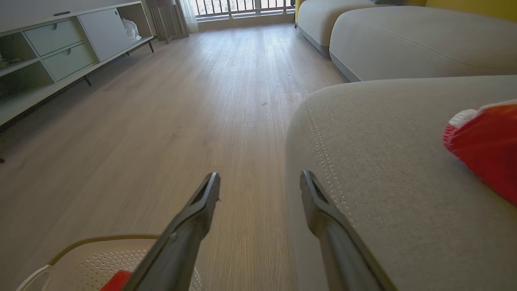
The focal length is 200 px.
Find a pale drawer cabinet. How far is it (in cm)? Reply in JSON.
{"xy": [64, 44], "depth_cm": 122.0}
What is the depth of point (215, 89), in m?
1.316
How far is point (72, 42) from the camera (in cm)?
127.6
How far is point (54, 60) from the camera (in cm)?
115.8
